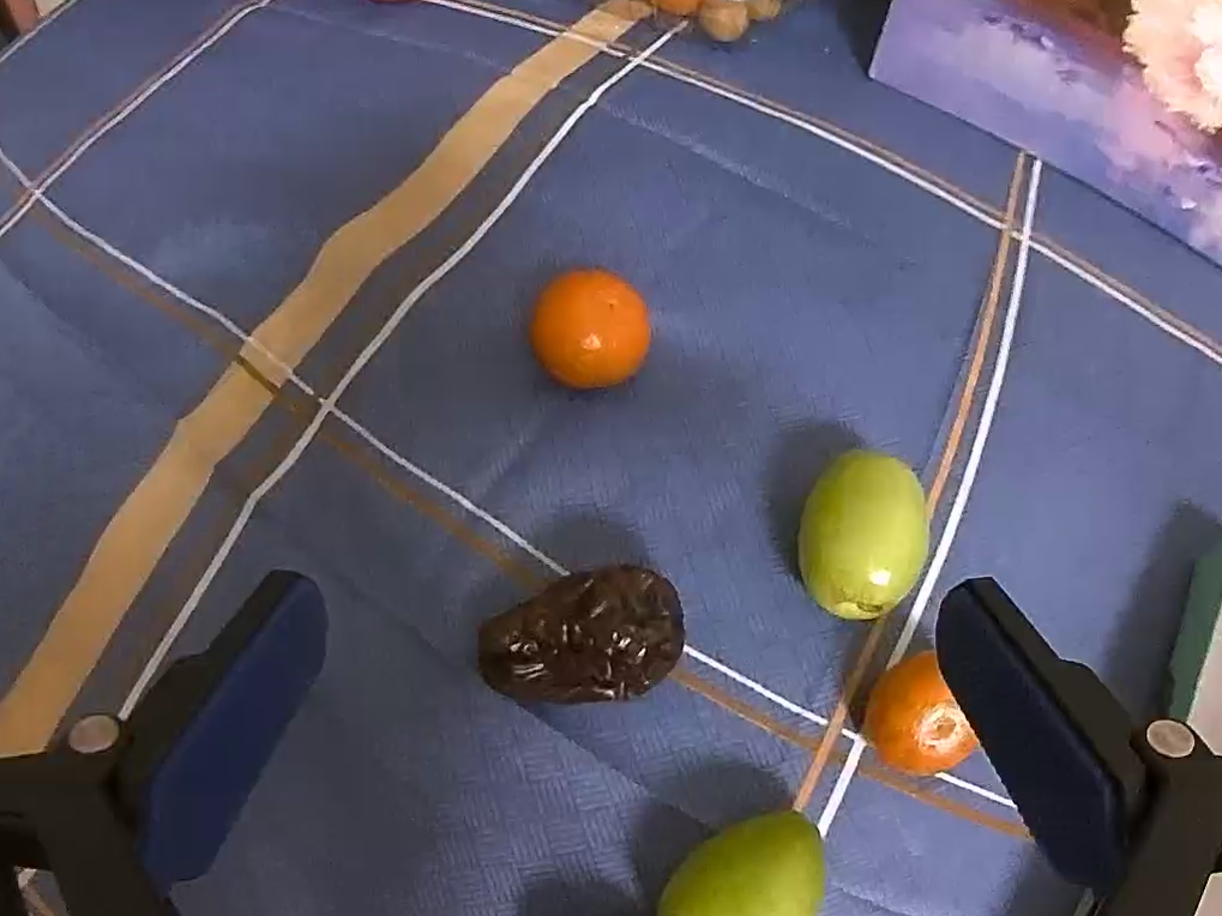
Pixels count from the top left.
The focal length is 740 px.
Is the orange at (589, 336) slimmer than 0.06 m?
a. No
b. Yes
b.
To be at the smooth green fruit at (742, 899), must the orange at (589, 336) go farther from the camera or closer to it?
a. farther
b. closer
b.
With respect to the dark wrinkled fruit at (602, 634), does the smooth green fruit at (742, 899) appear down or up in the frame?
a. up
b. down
b.
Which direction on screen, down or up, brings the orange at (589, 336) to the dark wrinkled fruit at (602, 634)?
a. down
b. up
a.
